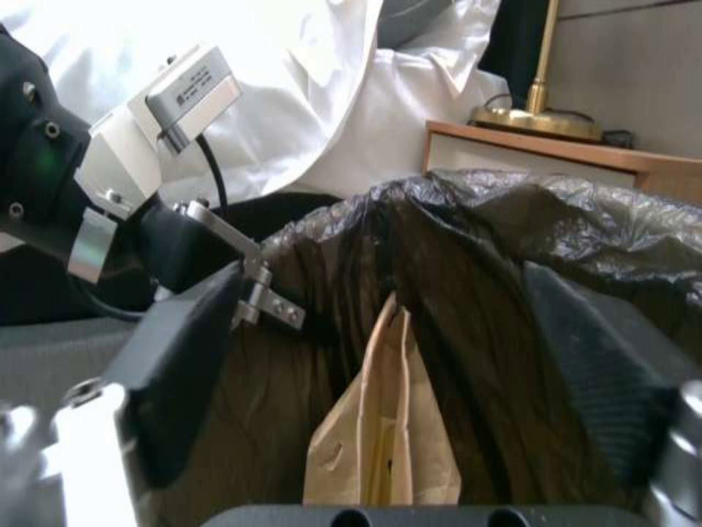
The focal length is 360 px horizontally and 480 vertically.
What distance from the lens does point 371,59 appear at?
0.528 m

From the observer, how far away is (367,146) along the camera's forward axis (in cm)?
64.1

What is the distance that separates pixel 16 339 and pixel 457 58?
766mm

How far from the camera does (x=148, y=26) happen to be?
16.87 inches

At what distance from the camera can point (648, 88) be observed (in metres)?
0.631

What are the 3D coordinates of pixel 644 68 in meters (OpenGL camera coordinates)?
(0.531, 0.264, -0.635)

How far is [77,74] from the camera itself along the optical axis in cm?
39.8

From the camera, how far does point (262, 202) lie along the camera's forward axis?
0.535 meters

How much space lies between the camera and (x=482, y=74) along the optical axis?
2.414 feet

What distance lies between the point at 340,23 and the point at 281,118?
0.410 feet

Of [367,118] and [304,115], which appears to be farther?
[367,118]

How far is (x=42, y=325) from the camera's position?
47.1cm

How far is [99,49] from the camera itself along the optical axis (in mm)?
407

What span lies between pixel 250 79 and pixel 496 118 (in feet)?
1.314

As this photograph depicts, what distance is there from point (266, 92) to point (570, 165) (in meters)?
0.398

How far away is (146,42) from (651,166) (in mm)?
582

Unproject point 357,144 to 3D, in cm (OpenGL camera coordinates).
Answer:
(1.4, 15.8, -62.9)

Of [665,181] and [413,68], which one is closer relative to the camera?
[665,181]

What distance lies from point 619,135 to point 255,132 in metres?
0.675

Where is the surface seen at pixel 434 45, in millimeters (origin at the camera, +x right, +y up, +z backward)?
(162, 314, -679)

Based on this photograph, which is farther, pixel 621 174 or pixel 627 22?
pixel 627 22
